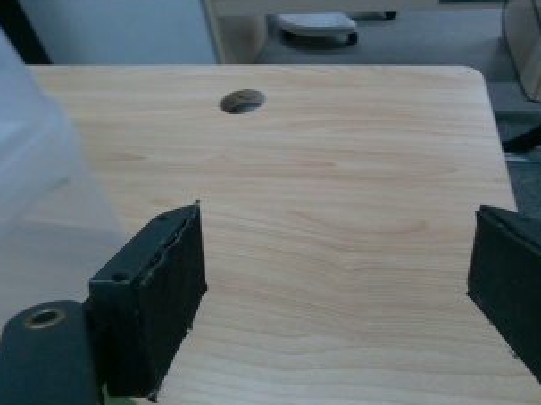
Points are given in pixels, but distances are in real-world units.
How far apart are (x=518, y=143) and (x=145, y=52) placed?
1.397 meters

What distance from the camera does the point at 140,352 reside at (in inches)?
2.75

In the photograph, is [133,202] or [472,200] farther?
[133,202]

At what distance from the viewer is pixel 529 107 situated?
4.221 feet

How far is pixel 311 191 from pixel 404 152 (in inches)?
3.55

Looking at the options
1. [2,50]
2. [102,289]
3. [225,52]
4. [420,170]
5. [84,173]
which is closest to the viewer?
[102,289]

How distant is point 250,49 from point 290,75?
4.743 ft

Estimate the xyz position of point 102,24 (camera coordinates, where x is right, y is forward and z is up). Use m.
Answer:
(-0.642, 1.545, 0.689)

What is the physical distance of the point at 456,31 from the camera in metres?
1.779

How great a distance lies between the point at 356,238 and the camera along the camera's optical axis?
0.876 ft

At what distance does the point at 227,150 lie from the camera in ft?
1.191

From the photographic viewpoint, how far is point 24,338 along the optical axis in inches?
2.36

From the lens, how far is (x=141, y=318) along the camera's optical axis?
69mm

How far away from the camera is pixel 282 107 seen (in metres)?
0.403

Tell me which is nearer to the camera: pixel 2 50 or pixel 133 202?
pixel 2 50

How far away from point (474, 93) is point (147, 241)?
1.266 ft

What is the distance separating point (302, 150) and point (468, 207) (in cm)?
14.6

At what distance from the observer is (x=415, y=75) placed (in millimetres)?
410

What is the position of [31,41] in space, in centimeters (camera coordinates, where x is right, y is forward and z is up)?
(-82.0, 140.1, 55.4)

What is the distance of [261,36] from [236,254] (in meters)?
1.842

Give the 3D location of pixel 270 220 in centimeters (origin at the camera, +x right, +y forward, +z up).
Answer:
(0.1, 29.2, -1.3)

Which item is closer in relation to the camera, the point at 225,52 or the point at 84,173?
the point at 84,173

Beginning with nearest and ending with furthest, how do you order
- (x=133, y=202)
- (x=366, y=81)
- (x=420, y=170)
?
(x=420, y=170) → (x=133, y=202) → (x=366, y=81)
